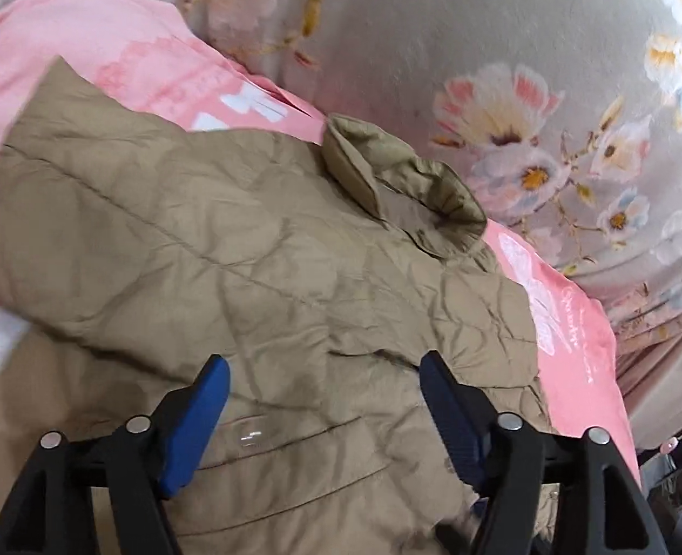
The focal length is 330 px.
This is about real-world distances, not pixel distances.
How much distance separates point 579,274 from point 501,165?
0.429m

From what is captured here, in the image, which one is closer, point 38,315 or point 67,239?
point 38,315

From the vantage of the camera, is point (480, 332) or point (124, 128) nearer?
point (124, 128)

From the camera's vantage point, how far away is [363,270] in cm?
28.7

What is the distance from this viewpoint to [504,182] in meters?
0.549

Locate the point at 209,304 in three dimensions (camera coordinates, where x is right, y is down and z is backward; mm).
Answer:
(-79, 17, -191)

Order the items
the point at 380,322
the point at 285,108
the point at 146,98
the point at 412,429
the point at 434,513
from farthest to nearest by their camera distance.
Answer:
the point at 285,108, the point at 146,98, the point at 380,322, the point at 412,429, the point at 434,513

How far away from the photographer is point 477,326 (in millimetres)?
335

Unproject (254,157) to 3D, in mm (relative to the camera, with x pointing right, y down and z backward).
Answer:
(-88, -122, -315)

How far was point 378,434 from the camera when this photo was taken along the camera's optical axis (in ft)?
0.592

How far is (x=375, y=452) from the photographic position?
0.170 meters

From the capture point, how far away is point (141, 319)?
159 millimetres

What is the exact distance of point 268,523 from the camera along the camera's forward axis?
0.398ft

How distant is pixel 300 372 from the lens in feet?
0.629

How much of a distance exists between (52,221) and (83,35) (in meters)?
0.276

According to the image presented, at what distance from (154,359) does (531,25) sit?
553 mm

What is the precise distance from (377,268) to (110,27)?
435mm

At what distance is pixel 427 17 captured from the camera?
0.334m

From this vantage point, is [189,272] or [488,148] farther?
[488,148]

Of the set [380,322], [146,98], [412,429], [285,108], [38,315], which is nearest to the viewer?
[38,315]

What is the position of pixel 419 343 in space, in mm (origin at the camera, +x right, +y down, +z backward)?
(67, 56, -273)

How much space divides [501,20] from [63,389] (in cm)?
56.7

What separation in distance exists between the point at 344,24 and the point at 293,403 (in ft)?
1.536
